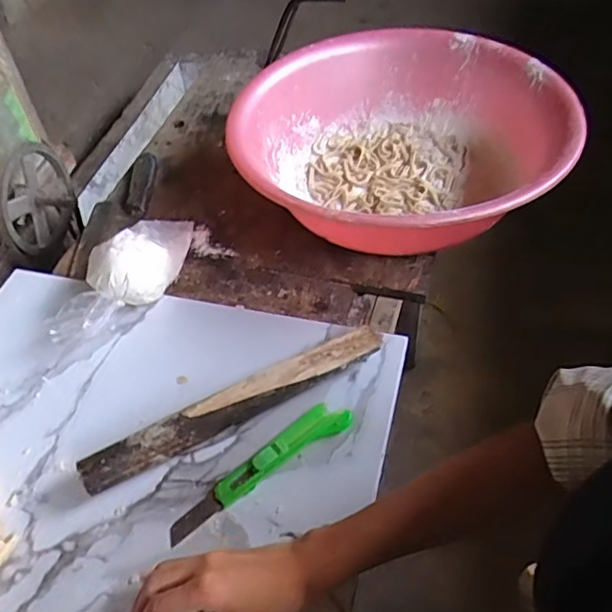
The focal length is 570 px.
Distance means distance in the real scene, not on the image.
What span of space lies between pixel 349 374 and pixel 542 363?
1115mm

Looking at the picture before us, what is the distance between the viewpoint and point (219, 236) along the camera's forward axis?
76.0 cm

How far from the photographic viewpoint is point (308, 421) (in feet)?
1.788

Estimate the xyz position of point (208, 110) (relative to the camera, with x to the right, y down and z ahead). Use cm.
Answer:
(-16.1, -32.3, 94.5)

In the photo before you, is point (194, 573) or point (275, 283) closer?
point (194, 573)

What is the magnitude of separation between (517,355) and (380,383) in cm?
109.3

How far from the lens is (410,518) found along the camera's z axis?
0.415 metres

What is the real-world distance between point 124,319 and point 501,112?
57.0 centimetres

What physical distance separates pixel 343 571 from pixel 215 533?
135mm

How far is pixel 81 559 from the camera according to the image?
490 mm

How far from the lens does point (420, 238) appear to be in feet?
1.988

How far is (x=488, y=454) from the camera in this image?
42.0 centimetres

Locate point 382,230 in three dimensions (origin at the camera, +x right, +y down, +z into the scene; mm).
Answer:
(80, -78, 593)

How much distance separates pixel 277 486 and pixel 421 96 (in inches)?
24.26

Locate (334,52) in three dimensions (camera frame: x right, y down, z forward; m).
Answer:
(0.041, -0.358, 0.810)

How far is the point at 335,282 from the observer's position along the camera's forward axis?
678mm

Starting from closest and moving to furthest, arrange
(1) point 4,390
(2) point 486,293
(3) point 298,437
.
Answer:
(3) point 298,437, (1) point 4,390, (2) point 486,293

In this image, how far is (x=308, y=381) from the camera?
561 mm

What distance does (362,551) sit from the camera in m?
0.411

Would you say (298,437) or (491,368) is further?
(491,368)

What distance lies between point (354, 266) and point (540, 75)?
0.351m

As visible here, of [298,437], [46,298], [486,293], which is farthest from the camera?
[486,293]

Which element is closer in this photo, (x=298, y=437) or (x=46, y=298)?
(x=298, y=437)
